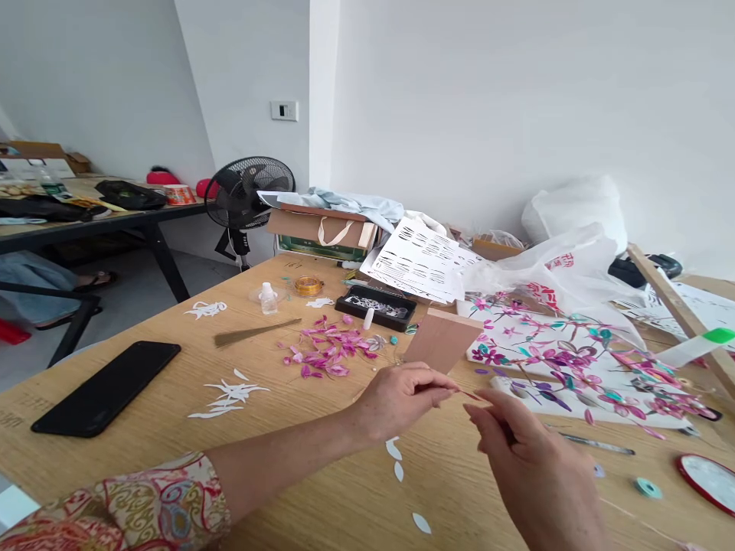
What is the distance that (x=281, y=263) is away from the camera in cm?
70.3

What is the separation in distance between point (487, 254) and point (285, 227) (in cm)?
61.8

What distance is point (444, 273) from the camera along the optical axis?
2.151 feet

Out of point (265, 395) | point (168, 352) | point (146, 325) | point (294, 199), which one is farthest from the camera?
point (294, 199)

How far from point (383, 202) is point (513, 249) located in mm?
436

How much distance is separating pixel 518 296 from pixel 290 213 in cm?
69.4

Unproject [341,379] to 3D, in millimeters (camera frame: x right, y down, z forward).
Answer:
(-43, 217, 376)

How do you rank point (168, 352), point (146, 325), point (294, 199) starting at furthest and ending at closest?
point (294, 199)
point (146, 325)
point (168, 352)

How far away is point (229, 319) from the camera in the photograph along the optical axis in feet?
1.522

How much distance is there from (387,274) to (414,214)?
0.323 metres

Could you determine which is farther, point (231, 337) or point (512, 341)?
point (512, 341)

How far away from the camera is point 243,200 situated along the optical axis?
88.4cm

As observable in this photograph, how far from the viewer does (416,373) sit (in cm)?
24.1

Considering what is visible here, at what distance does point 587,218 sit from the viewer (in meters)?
0.849

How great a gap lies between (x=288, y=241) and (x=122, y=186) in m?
0.935

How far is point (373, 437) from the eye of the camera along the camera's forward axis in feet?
0.672

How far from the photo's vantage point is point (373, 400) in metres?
0.221

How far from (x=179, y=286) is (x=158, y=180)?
0.813 m

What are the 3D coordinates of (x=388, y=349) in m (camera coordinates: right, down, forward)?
(0.036, 0.180, 0.445)

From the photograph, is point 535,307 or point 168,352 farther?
point 535,307

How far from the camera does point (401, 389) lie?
0.228 m

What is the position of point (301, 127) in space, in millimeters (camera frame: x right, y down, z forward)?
(-251, -740, 878)

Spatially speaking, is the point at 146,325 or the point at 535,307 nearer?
the point at 146,325
